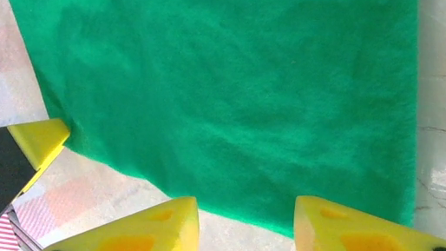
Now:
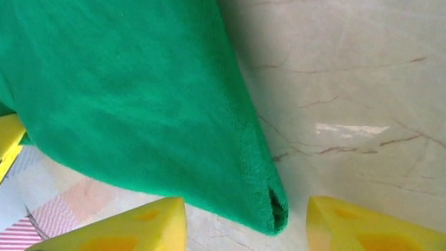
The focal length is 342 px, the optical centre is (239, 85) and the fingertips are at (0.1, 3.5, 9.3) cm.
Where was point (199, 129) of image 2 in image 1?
[339, 175]
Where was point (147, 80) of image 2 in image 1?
[294, 122]
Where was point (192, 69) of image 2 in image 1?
[367, 126]
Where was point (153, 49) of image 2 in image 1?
[319, 99]
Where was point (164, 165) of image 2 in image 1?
[281, 200]
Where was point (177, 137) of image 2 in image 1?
[306, 177]
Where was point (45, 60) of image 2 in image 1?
[167, 81]
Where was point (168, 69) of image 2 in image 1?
[331, 118]
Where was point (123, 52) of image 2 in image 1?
[275, 93]
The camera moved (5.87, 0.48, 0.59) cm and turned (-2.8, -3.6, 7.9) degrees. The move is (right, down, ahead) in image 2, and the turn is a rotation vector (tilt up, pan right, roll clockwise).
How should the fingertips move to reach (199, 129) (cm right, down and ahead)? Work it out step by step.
In image 1: (339, 175)
Lens distortion: small
Corrected for the turn = (339, 175) rotated by (2.8, 3.6, -7.9) degrees = (372, 143)
Parallax in x = 372 - 199 = 173 px
Pixels from centre = 372 - 239 = 133 px
Depth = (focal length * move right - pixels from centre * move ahead) / parallax = (342 * 5.87 - 133 * 0.59) / 173 = (2007.54 - 78.47) / 173 = 1929.07 / 173 = 11.2 cm
Right of the camera = (x - centre x) * depth / focal length = (199 - 239) * 11.2 / 342 = -1.3 cm
Down from the camera = (y - centre y) * depth / focal length = (129 - 85) * 11.2 / 342 = 1.4 cm
From the fingertips = (right, down, depth) - fingertips = (-1.3, 1.4, 11.2) - (0.1, 3.5, 9.3) = (-1.4, -2.1, 1.9) cm
Would the fingertips close on that exact spot? no
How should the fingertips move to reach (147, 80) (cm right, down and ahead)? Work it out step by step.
In image 1: (294, 122)
Lens distortion: small
Corrected for the turn = (294, 122) rotated by (2.8, 3.6, -7.9) degrees = (319, 96)
Parallax in x = 319 - 147 = 172 px
Pixels from centre = 319 - 239 = 80 px
Depth = (focal length * move right - pixels from centre * move ahead) / parallax = (342 * 5.87 - 80 * 0.59) / 172 = (2007.54 - 47.2) / 172 = 1960.34 / 172 = 11.4 cm
Right of the camera = (x - centre x) * depth / focal length = (147 - 239) * 11.4 / 342 = -3.1 cm
Down from the camera = (y - centre y) * depth / focal length = (80 - 85) * 11.4 / 342 = -0.2 cm
From the fingertips = (right, down, depth) - fingertips = (-3.1, -0.2, 11.4) - (0.1, 3.5, 9.3) = (-3.2, -3.7, 2.1) cm
Would the fingertips close on that exact spot? no
